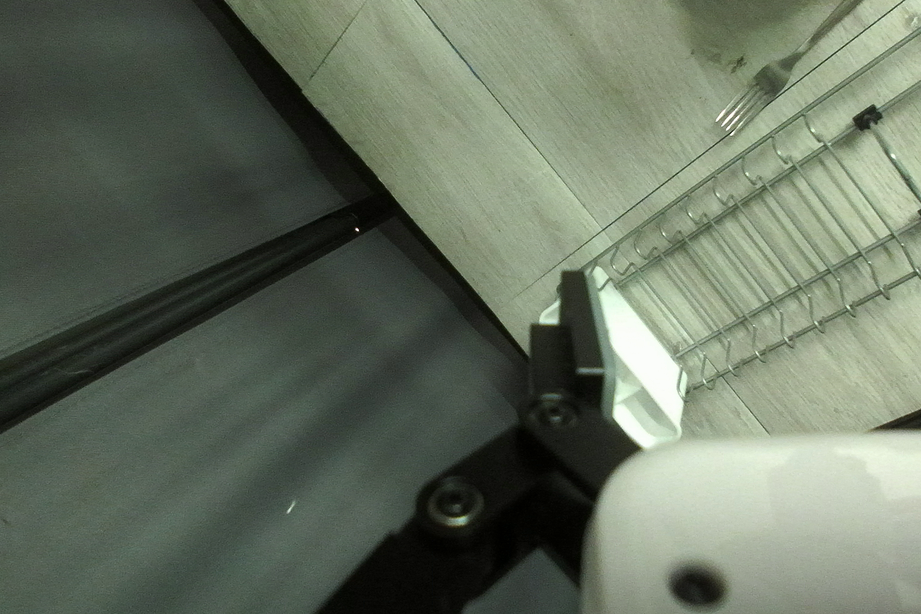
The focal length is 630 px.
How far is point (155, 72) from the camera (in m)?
0.608
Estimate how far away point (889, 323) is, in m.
0.532
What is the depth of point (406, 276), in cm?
71.0
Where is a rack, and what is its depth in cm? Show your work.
Location: (760, 258)
Endpoints: (788, 119), (903, 283)
Size in pixels = sqrt((903 - 788)**2 + (283 - 119)**2) = 200 px
True size ~ 16.5 cm
Distance = focal length * true size / size in pixels = 630 * 16.5 / 200 = 52.0 cm
